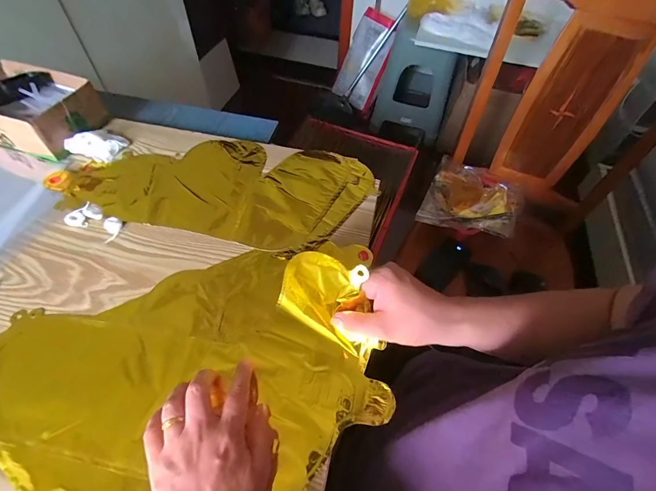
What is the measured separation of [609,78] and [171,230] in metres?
1.06

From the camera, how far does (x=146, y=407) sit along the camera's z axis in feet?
1.05

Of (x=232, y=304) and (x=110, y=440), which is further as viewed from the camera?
(x=232, y=304)

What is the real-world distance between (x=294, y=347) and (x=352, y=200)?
9.14 inches

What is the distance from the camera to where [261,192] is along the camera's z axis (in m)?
0.48

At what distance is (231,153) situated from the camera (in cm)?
54.7

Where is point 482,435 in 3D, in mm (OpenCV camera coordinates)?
(111, 136, 234)

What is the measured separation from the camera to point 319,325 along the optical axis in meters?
0.35

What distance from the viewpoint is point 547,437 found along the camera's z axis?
0.624 feet

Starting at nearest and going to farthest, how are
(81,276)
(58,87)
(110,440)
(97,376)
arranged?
(110,440), (97,376), (81,276), (58,87)

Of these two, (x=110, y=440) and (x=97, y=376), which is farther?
(x=97, y=376)

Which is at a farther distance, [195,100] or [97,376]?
[195,100]

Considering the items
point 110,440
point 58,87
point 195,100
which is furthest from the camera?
point 195,100

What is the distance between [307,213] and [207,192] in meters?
0.15

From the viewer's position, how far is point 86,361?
0.34 m

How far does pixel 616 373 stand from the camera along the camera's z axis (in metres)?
0.19

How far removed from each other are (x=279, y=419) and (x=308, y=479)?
5.6 centimetres

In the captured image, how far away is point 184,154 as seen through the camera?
53.8 centimetres

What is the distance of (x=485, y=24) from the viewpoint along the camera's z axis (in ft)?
5.09

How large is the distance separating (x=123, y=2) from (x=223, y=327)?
1482 mm

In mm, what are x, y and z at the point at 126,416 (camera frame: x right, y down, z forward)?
(-194, 164, 314)

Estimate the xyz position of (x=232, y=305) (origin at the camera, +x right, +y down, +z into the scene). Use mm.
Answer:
(-112, 71, 385)

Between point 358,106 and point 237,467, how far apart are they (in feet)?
6.73
